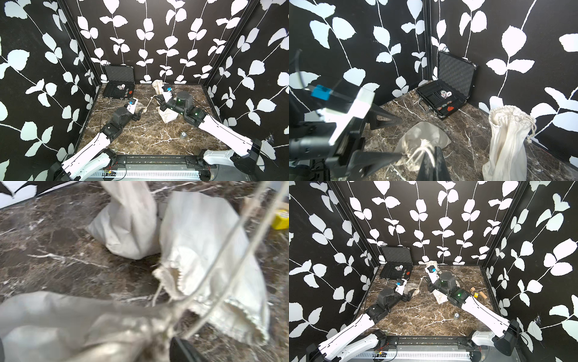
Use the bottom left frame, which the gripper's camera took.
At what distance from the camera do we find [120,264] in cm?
44.2

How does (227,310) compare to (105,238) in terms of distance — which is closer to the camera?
(227,310)

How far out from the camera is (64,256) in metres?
0.426

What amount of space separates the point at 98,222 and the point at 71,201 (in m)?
0.164

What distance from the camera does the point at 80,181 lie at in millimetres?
615

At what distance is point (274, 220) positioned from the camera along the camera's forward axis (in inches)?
22.51

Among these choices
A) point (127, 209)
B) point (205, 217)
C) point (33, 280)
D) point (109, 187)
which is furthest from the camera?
point (205, 217)

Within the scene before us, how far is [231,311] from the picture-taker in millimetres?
324

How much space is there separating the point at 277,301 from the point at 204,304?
0.651 feet

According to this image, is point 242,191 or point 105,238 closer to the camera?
point 105,238

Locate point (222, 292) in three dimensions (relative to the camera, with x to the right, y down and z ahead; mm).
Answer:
(93, 21, 322)

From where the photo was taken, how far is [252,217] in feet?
1.935

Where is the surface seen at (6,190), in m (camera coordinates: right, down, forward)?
(-0.358, -0.194, 0.476)

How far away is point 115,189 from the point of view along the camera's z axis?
28.9 cm

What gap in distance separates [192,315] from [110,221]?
0.203 m

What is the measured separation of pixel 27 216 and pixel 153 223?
0.317 meters

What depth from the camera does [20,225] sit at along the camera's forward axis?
449 mm

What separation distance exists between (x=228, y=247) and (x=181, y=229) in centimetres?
7.5

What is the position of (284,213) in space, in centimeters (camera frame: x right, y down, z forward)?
(29.9, -12.8, 56.5)

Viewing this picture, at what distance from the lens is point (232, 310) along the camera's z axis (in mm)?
322

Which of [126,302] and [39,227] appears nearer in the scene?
[126,302]

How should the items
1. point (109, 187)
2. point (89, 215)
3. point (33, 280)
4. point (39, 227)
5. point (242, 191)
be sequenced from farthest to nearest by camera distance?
point (242, 191) → point (89, 215) → point (39, 227) → point (33, 280) → point (109, 187)

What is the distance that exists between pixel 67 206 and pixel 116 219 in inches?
8.63
